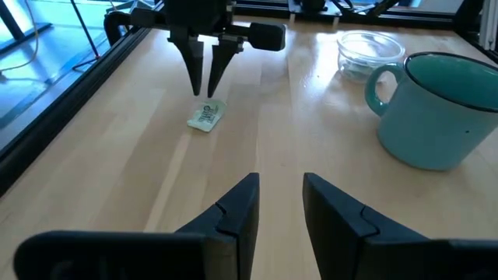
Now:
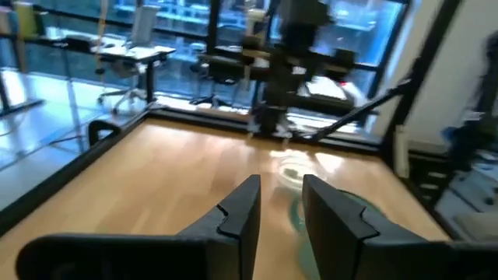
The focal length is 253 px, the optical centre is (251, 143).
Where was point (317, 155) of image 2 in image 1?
[375, 34]
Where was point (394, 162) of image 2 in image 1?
[480, 32]
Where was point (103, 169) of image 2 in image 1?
[135, 66]
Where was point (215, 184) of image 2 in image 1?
[265, 72]
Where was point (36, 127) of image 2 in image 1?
[54, 53]
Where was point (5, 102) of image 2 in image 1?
[15, 31]
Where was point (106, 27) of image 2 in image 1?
out of view
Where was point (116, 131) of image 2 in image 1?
[136, 25]
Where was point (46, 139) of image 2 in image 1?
[68, 64]
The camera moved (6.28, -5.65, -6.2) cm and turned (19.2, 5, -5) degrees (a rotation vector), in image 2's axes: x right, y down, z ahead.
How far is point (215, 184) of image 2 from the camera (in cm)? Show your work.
In image 1: (265, 72)
Lens distortion: small
With the camera's turn undone = (265, 72) rotated by (-19.2, -5, 5) degrees = (245, 159)
Parallax in x = 245 - 215 = 30 px
Pixels from centre = 245 - 251 = -6 px
Depth = (focal length * move right - pixels from centre * move ahead) / parallax = (253 * 6.28 - (-6) * (-6.2)) / 30 = (1588.84 - 37.2) / 30 = 1551.64 / 30 = 51.7 cm
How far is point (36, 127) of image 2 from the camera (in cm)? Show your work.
In image 1: (54, 53)
Lens distortion: small
With the camera's turn undone = (54, 53) rotated by (-19.2, -5, 5) degrees = (37, 121)
Parallax in y = 121 - 127 = -6 px, too small to triangulate
Depth by eye: about 213.2 cm
